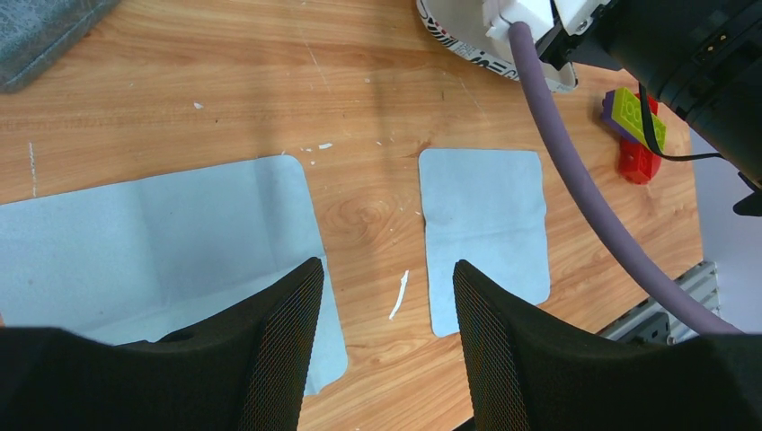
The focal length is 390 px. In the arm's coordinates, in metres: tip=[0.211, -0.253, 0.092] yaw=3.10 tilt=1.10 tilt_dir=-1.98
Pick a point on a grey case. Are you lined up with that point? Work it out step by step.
Grey case: at (43, 24)
Where the gripper would land, going straight down: (301, 263)
Gap right in the picture ≈ -0.113 m
Gap up in the picture ≈ 0.081 m
Picture right, in the arm's axes = (cos(yaw), sin(yaw)) = (cos(3.10), sin(3.10)) = (-0.999, 0.042)
Picture up, in the arm's axes = (-sin(yaw), cos(yaw)) = (-0.042, -0.999)
Move = gap right · picture right + gap up · picture up = -0.113 · (-0.999, 0.042) + 0.081 · (-0.042, -0.999) = (0.109, -0.086) m
New position = tip + move = (0.211, -0.253) + (0.109, -0.086) = (0.320, -0.339) m
Length of the move = √(0.109² + (-0.086)²) = 0.139 m
Lined up (within 0.02 m)? 0.139 ≥ 0.02, so no
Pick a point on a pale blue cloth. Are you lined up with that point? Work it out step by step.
Pale blue cloth: at (482, 197)
Where the gripper would land, going straight down: (301, 263)
Gap right in the picture ≈ 0.146 m
Gap up in the picture ≈ 0.053 m
Picture right, in the arm's axes = (cos(yaw), sin(yaw)) = (cos(3.10), sin(3.10)) = (-0.999, 0.042)
Picture up, in the arm's axes = (-sin(yaw), cos(yaw)) = (-0.042, -0.999)
Move = gap right · picture right + gap up · picture up = 0.146 · (-0.999, 0.042) + 0.053 · (-0.042, -0.999) = (-0.148, -0.047) m
New position = tip + move = (0.211, -0.253) + (-0.148, -0.047) = (0.063, -0.300) m
Length of the move = √((-0.148)² + (-0.047)²) = 0.155 m
Lined up (within 0.02 m)? 0.155 ≥ 0.02, so no
